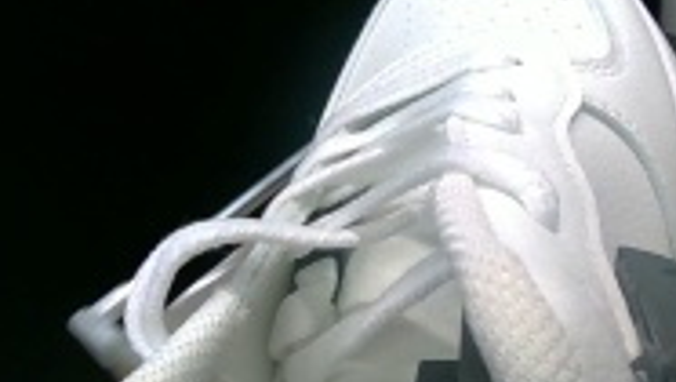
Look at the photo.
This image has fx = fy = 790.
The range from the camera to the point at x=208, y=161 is 4.1 ft.
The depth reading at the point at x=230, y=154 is 4.1 ft.
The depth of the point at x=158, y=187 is 3.9 ft.
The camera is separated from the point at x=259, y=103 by 4.2 ft.
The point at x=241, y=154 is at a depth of 4.2 ft.
